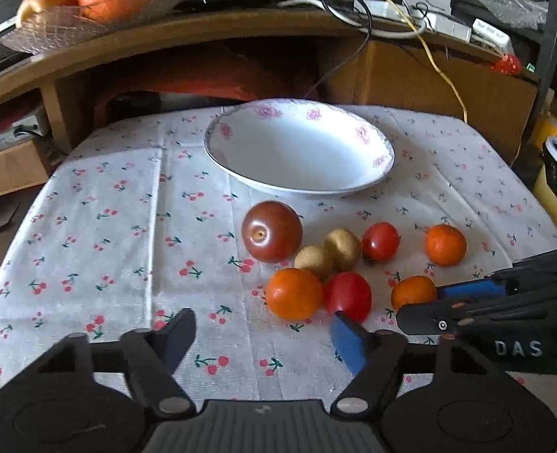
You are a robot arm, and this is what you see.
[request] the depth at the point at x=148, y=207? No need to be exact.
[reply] 10 in
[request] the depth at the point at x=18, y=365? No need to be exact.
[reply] 5 in
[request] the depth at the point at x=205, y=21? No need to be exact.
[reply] 10 in
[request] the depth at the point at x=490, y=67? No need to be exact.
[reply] 15 in
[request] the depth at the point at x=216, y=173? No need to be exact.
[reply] 11 in
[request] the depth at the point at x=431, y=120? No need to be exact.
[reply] 15 in
